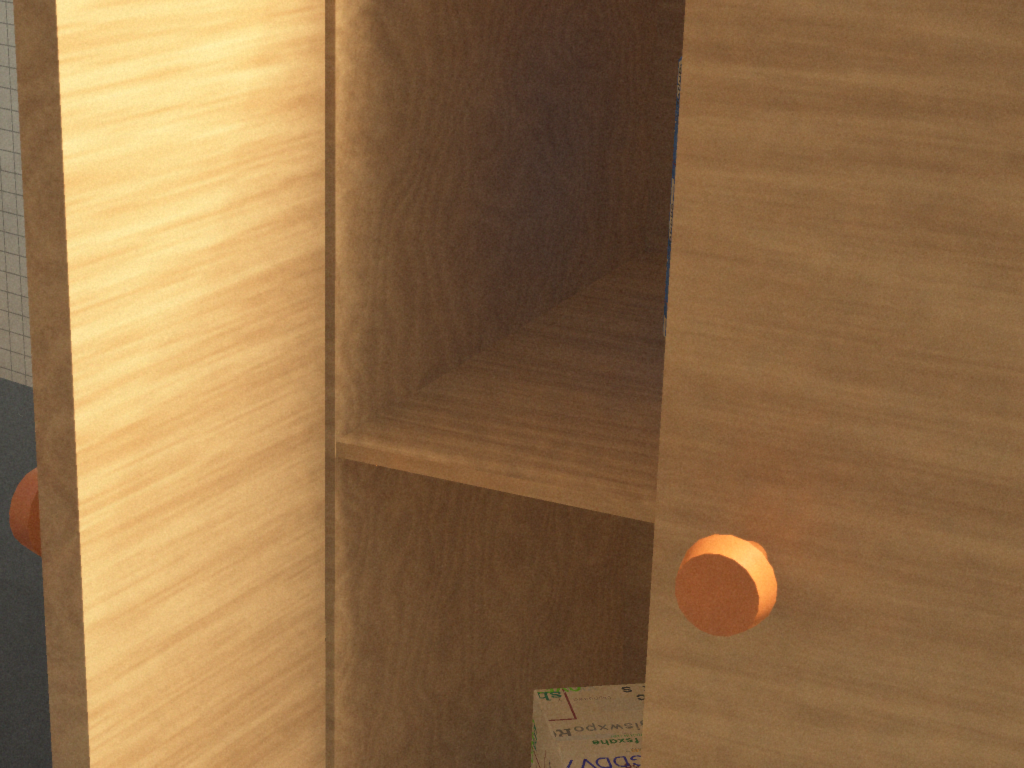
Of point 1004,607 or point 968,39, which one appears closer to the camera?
point 968,39

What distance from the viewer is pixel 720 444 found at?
548mm

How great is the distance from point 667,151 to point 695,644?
31.2 centimetres

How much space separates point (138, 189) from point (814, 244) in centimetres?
17.8

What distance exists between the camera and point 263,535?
0.601 metres

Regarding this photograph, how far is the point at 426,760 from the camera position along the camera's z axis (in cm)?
72.8

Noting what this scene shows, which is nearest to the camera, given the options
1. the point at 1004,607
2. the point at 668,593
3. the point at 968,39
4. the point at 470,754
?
the point at 968,39

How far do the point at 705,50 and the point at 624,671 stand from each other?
45.2 cm

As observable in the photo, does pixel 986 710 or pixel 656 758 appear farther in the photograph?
pixel 656 758

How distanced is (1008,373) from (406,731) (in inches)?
11.36

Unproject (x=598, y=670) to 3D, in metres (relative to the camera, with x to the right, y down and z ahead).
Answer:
(0.039, 0.128, 0.883)

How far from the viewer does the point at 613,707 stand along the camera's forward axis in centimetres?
75.6

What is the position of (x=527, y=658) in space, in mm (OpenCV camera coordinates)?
(6, 111, 802)

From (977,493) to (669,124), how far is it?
33.9 cm

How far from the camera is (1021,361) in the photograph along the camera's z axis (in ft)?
1.656

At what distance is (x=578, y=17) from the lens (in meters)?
0.740

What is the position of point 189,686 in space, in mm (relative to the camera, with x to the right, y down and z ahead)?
(-95, 89, 583)

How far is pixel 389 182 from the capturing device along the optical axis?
2.053 ft

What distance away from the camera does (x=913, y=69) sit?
495 mm

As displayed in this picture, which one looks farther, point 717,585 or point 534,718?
point 534,718

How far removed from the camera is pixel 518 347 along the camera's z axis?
0.717m

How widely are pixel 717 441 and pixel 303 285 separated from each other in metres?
0.136

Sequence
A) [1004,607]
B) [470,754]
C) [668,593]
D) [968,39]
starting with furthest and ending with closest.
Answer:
[470,754] → [668,593] → [1004,607] → [968,39]
